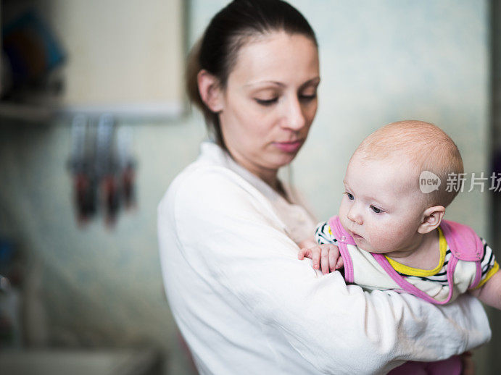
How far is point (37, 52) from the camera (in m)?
1.44
